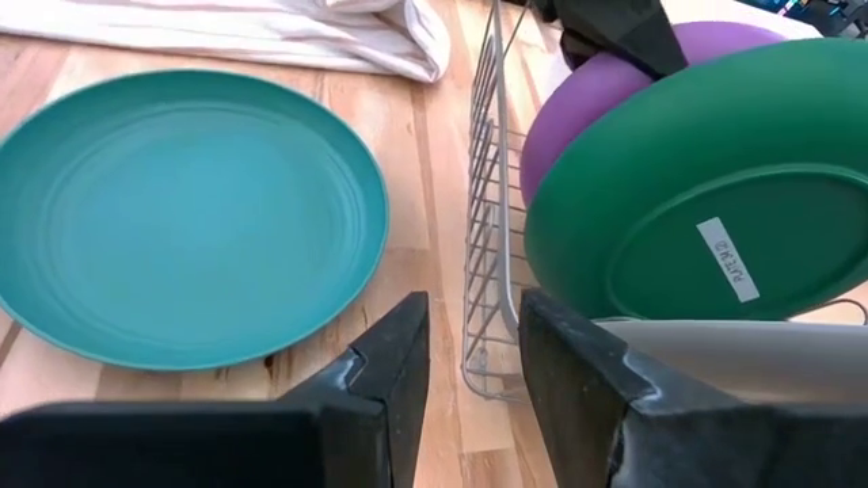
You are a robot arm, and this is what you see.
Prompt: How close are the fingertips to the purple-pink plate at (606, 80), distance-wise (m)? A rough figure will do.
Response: About 0.21m from the purple-pink plate at (606, 80).

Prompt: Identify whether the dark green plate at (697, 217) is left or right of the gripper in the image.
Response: Should be right.

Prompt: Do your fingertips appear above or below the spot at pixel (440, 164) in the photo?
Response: In the photo, the fingertips are below the spot at pixel (440, 164).

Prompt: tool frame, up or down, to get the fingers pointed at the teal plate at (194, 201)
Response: Go down.

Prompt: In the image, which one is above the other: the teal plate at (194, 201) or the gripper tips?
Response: In the image, the teal plate at (194, 201) is above the gripper tips.

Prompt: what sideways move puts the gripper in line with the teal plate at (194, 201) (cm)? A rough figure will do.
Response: Best guess: 19cm left.

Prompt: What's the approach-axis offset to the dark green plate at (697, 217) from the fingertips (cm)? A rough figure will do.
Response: Still 12cm.

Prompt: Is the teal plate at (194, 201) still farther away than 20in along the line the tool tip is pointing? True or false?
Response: False.

